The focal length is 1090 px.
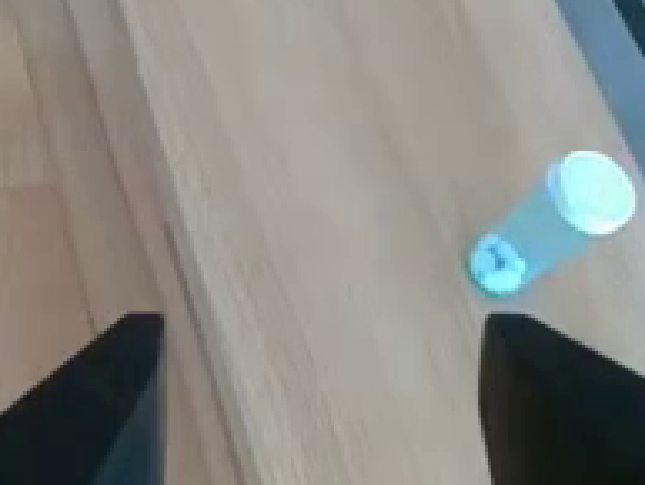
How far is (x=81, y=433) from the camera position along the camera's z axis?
7.7 cm

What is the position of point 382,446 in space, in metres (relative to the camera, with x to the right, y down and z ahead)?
(0.017, 0.063, 0.344)

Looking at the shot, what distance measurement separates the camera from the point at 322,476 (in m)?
0.332

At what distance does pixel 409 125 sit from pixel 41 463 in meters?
0.347

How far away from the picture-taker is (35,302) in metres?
0.473

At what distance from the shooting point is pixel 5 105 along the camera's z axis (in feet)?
1.672

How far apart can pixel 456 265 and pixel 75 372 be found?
308 mm

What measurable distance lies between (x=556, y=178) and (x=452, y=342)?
2.62 inches

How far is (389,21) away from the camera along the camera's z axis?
430 millimetres

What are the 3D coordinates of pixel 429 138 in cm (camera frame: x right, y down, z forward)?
(3.9, -3.9, 41.0)

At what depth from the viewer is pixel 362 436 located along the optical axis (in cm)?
34.3

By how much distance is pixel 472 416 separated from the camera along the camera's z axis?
0.363 m

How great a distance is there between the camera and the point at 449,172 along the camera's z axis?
40.7 cm

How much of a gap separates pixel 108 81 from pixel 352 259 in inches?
8.82

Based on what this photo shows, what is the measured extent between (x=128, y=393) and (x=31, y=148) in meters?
0.442

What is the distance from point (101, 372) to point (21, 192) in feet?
1.394

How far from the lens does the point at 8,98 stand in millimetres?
512

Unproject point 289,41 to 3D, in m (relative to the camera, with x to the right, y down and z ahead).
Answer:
(-0.014, -0.076, 0.403)
